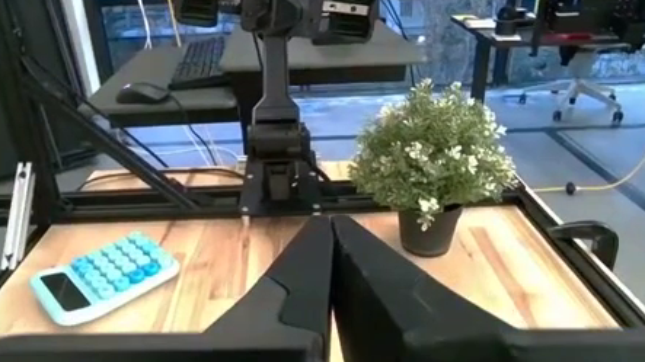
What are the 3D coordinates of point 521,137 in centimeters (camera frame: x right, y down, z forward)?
(140.1, -31.3, 341.3)

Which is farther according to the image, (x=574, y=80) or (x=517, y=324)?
(x=574, y=80)

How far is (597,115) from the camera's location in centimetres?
374.4

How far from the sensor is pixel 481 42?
2.747m

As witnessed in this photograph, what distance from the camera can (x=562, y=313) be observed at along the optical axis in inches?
21.83

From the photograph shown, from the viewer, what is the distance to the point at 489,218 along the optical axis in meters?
0.730

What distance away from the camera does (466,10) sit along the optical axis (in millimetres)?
3690

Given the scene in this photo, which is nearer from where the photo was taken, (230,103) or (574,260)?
(574,260)

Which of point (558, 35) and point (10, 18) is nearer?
point (10, 18)

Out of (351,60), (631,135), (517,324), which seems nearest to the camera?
(517,324)

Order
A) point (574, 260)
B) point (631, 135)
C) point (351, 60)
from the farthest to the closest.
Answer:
point (631, 135)
point (351, 60)
point (574, 260)

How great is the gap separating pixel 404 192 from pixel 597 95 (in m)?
3.761

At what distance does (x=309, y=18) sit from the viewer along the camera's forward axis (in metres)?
0.440

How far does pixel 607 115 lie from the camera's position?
3.735 meters

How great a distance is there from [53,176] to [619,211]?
2.661 meters

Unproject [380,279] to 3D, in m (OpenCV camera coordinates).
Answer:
(0.009, 0.015, 0.075)

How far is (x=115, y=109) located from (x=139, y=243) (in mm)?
491

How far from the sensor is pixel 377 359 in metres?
0.071

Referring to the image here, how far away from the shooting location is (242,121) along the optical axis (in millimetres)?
1088

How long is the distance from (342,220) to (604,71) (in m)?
4.494

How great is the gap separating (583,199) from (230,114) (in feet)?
7.358

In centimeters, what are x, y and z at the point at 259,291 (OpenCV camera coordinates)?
(-0.9, 1.6, 6.9)

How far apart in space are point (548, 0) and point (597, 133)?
1.655 meters
